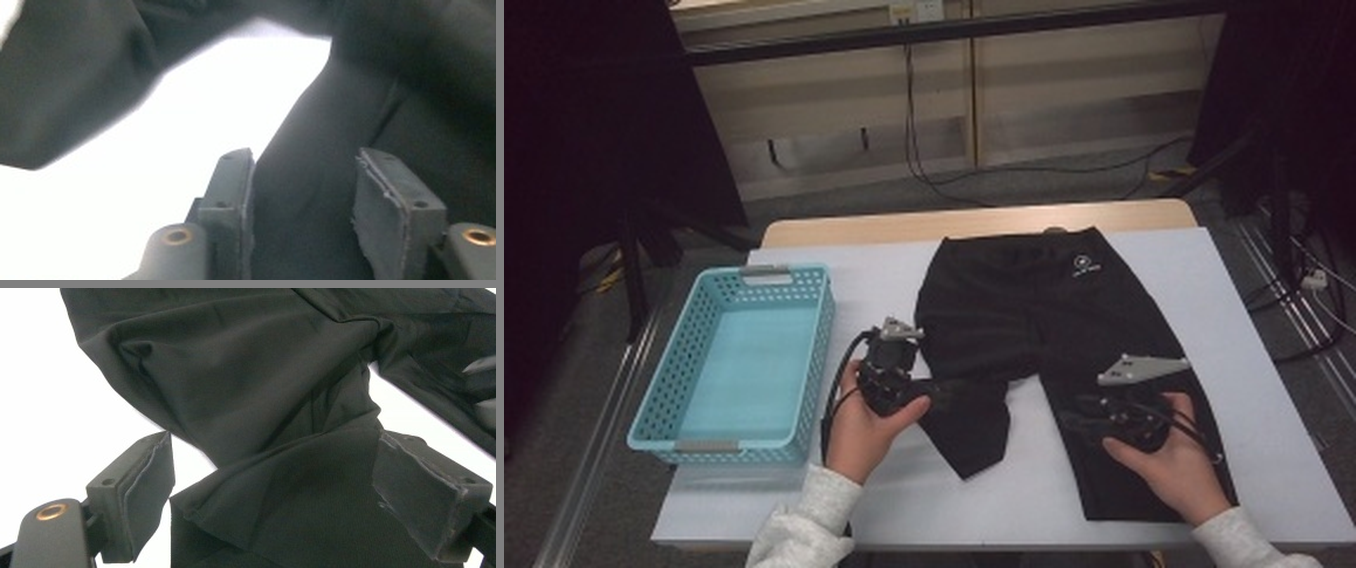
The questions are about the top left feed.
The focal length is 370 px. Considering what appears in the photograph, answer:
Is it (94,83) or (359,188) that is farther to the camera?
(94,83)

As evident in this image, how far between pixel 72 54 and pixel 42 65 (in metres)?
0.02

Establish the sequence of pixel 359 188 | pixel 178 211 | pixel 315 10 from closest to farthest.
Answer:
pixel 359 188
pixel 178 211
pixel 315 10

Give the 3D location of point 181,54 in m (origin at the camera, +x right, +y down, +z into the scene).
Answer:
(-0.031, -0.040, 0.175)

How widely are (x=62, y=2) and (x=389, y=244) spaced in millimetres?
188

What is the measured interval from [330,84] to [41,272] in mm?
131

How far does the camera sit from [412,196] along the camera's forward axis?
7.2cm

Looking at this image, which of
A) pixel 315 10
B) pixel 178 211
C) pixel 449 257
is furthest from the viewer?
pixel 315 10

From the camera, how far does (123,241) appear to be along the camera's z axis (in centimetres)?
13.5

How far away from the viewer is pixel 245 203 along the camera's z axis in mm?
75

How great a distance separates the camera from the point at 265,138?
0.463 ft

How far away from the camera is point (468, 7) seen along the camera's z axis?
14.4 centimetres

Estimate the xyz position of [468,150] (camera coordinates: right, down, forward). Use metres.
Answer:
(0.074, 0.003, 0.116)

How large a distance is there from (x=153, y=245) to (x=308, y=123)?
8.3 centimetres

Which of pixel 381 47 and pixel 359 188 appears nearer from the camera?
pixel 359 188

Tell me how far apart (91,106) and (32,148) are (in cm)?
2.9

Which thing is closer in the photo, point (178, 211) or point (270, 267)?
point (270, 267)

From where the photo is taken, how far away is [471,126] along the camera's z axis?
11.9 centimetres

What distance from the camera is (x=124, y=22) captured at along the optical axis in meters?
0.17

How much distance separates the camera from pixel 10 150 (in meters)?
0.16

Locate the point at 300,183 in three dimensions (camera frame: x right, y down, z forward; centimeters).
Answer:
(1.8, 1.4, 12.0)

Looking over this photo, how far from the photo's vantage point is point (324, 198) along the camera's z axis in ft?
0.38

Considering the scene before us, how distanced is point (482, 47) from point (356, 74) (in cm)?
4.6
